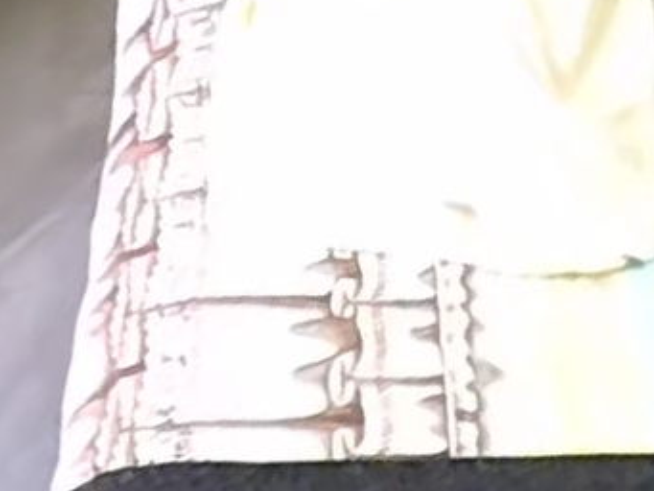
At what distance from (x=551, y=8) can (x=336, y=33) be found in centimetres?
12.9

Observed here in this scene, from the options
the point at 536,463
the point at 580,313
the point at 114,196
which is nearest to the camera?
the point at 536,463

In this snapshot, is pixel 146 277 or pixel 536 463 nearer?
pixel 536 463

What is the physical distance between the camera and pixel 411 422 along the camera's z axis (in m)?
0.629

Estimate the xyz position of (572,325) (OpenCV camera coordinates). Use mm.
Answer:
(134, 44, 679)

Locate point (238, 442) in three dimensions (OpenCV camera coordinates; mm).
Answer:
(-42, 95, 623)

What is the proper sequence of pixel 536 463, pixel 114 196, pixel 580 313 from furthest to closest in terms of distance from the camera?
pixel 114 196 → pixel 580 313 → pixel 536 463

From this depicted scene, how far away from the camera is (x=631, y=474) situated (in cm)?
61.9

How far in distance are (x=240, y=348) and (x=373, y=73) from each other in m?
0.183

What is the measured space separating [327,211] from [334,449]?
0.146m

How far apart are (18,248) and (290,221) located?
593mm

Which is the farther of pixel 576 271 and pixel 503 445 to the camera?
pixel 576 271

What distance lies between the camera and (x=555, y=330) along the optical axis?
0.673 meters

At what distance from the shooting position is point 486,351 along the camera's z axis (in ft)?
2.159

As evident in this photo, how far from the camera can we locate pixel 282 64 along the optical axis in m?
0.747

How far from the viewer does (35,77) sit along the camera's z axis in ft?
4.348

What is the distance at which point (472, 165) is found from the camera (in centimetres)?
70.1

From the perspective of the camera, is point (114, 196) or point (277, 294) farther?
point (114, 196)

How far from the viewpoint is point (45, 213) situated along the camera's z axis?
1252mm

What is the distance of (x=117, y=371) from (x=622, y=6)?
1.141 feet

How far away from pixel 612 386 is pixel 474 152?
0.494ft

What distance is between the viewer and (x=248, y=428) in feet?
2.059

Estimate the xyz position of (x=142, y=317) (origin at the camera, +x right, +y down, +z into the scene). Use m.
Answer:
(-0.096, 0.037, 0.674)
